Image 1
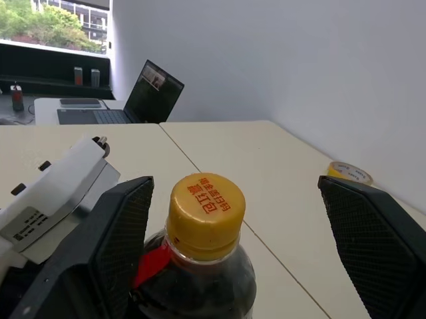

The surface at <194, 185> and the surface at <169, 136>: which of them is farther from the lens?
surface at <169, 136>
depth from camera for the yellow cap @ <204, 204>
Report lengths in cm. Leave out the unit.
8.1
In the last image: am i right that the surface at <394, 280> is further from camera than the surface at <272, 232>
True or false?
False.
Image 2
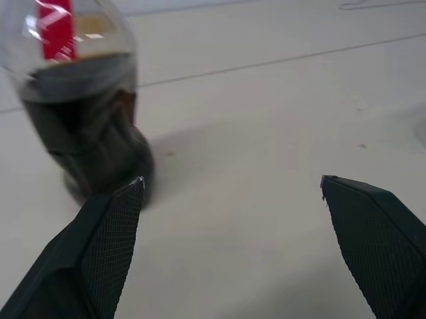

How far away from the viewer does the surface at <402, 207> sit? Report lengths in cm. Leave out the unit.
7.0
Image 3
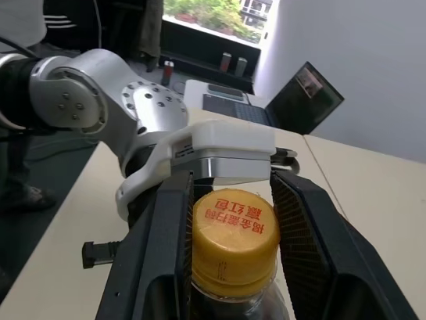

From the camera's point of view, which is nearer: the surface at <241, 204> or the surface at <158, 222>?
surface at <158, 222>
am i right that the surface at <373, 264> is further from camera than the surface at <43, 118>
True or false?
False.
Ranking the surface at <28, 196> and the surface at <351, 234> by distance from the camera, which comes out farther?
surface at <28, 196>
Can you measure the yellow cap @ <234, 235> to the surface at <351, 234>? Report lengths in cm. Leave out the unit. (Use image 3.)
2.9
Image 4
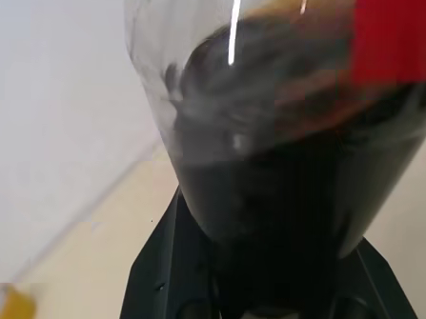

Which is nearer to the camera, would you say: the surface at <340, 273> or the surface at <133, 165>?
surface at <340, 273>
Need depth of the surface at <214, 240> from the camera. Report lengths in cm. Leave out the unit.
6.4
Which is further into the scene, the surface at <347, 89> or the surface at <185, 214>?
surface at <185, 214>
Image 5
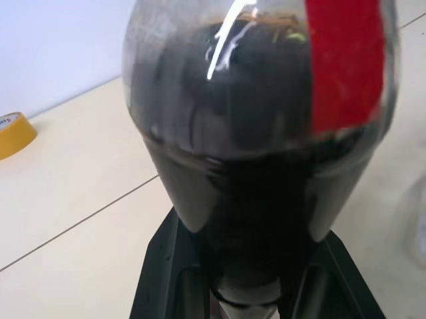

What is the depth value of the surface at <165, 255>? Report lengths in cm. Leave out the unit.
6.2
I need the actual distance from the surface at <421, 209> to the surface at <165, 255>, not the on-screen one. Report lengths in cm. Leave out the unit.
17.0
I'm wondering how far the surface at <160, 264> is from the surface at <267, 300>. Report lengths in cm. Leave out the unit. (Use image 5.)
3.0
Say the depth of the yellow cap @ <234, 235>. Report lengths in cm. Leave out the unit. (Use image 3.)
8.4
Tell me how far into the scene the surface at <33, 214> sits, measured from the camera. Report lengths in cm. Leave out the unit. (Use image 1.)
9.2
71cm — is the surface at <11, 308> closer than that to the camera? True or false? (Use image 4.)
True.
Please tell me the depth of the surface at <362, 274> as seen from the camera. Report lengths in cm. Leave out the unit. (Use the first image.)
7.5
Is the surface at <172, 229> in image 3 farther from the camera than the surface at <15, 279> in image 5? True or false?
False.
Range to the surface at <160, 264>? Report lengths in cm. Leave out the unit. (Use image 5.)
6.1
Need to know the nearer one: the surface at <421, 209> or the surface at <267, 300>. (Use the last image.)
surface at <267, 300>
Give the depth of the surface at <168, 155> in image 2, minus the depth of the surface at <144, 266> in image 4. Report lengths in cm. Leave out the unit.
14.2
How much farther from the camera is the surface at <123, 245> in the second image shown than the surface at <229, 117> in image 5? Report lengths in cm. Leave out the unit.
3.4
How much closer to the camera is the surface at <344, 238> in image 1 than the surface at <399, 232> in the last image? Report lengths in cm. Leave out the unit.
6.8
